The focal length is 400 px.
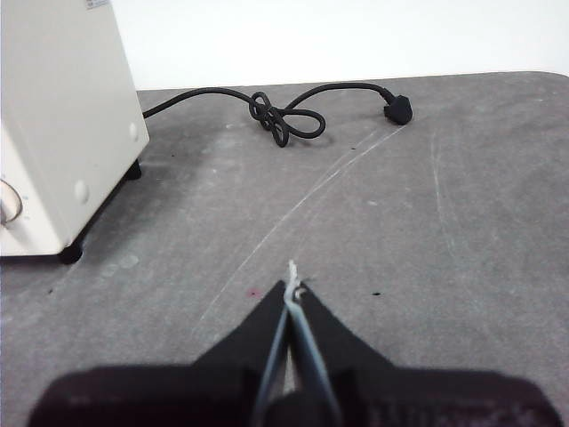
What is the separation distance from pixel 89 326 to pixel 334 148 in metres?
0.33

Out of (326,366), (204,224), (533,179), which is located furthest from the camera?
(533,179)

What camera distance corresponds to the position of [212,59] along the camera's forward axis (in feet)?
2.34

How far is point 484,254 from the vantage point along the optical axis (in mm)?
316

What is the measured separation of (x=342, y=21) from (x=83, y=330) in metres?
0.61

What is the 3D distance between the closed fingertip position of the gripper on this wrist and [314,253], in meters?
0.20

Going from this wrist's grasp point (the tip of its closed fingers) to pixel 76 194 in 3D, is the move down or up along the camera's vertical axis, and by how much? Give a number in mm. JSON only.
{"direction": "up", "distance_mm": 40}

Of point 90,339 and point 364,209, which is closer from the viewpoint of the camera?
point 90,339

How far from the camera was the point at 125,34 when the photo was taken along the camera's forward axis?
0.69m

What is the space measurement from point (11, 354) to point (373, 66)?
66.5 cm

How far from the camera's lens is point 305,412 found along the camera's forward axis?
0.10 m

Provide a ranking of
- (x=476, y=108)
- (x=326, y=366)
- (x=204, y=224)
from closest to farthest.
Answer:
(x=326, y=366) → (x=204, y=224) → (x=476, y=108)

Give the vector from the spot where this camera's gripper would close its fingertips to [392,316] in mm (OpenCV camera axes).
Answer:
(68, 44, 137)

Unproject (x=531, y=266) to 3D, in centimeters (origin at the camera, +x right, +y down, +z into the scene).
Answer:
(17.9, 4.1, 30.2)

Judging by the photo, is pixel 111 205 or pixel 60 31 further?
pixel 111 205

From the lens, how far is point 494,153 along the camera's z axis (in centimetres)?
45.8

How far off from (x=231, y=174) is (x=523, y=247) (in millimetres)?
294

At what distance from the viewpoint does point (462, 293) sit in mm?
284

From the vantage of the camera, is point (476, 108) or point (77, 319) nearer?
point (77, 319)

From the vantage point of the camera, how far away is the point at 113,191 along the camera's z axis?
0.43 meters

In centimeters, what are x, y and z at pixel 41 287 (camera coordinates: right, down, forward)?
(-19.4, 5.9, 31.2)

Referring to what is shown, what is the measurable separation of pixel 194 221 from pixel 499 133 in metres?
0.39

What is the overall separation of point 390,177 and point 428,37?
15.33 inches

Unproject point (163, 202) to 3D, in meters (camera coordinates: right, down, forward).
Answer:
(-0.131, -0.010, 0.409)

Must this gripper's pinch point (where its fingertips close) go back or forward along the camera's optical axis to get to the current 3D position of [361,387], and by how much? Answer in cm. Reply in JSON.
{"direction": "back", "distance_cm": 8.0}

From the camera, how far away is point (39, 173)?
0.28 meters

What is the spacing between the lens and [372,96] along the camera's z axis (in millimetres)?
646
